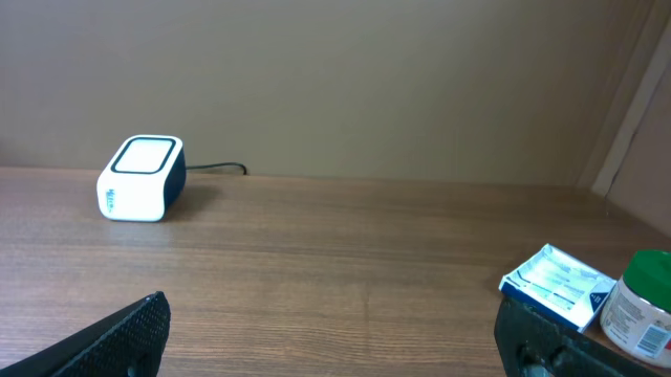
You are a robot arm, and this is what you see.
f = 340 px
Need to know: does aligning with the green lid require a leftward move of the jaws?
1. Yes
2. No
Answer:
2
How far ahead of the fingertips is the green lid, measured along the gripper's pointing direction?
1. 3.2in
2. 0.7in
3. 1.5in
4. 6.8in
Answer:
4
